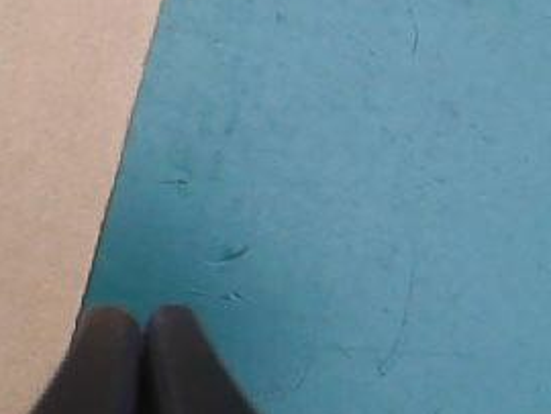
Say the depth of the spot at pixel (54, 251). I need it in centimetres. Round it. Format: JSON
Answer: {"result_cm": 25}
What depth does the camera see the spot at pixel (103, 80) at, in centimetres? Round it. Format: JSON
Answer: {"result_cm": 25}
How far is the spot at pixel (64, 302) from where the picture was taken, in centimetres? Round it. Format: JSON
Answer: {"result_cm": 25}
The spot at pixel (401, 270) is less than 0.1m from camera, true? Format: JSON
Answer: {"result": false}
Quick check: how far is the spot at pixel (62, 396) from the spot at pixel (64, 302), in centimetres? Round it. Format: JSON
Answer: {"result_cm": 16}
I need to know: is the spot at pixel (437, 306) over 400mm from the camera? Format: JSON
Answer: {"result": false}
